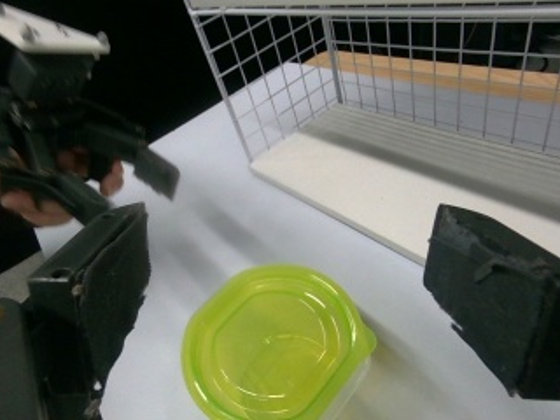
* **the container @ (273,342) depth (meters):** 0.22
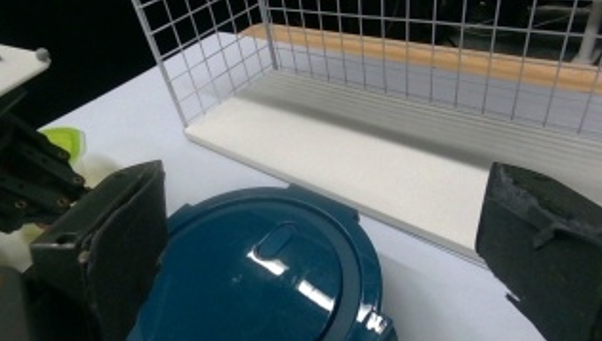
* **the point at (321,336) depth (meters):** 0.19
